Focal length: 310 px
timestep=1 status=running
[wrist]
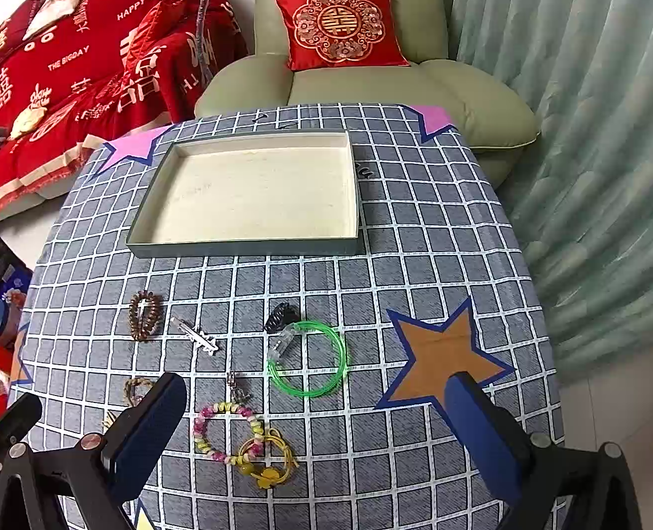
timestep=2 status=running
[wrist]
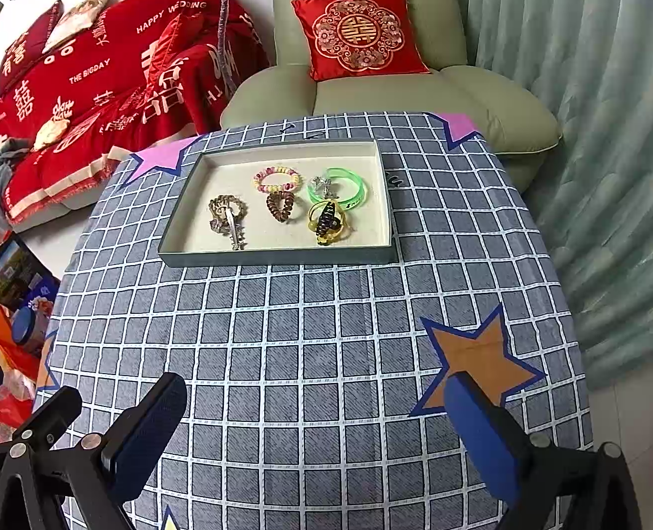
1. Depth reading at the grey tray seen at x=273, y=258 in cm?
~35.5cm
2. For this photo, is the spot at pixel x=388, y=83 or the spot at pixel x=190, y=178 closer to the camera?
the spot at pixel x=190, y=178
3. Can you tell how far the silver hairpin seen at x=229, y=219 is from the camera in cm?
~40.2cm
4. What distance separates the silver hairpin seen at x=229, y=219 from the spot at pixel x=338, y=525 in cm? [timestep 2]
~38.7cm
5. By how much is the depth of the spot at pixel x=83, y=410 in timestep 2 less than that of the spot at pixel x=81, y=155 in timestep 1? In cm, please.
56.6cm
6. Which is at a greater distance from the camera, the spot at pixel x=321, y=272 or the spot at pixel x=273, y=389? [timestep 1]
the spot at pixel x=321, y=272
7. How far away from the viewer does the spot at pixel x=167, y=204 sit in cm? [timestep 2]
~45.5cm
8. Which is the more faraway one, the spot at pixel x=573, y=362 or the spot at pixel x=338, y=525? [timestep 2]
the spot at pixel x=573, y=362
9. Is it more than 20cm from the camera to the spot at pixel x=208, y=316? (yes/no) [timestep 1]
yes
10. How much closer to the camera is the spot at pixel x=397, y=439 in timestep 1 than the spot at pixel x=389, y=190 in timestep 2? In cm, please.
17.2cm
